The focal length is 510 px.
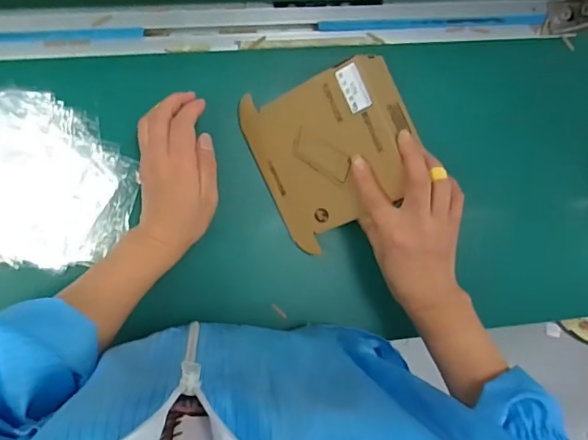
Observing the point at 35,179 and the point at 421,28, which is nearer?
the point at 35,179

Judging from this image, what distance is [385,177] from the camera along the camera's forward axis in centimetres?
45.1

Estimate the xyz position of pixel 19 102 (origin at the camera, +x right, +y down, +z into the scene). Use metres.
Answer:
(-0.251, -0.107, 0.463)

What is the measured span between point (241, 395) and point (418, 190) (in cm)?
24.4

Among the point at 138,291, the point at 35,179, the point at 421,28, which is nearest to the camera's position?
the point at 138,291

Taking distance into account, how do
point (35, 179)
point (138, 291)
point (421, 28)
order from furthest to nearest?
point (421, 28), point (35, 179), point (138, 291)

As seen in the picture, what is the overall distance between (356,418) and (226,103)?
1.092 ft

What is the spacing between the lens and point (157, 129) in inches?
16.81

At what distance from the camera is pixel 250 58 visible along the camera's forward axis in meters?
0.506

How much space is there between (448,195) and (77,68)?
1.182 ft

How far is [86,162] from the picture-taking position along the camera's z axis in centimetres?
47.1

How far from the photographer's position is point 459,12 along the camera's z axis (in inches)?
21.27

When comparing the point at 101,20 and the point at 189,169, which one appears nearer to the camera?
the point at 189,169

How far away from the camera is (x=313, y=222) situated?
490 millimetres

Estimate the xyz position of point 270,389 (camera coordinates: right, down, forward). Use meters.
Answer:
(-0.013, 0.092, 0.279)

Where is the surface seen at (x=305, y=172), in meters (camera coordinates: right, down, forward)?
(0.011, -0.045, 0.482)

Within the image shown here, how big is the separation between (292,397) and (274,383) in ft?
0.061

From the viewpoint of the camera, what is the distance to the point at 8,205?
1.521 feet

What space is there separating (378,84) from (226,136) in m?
0.151

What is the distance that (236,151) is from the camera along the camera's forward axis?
49.3 cm

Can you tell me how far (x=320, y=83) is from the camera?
450 mm

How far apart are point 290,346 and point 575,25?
18.02 inches
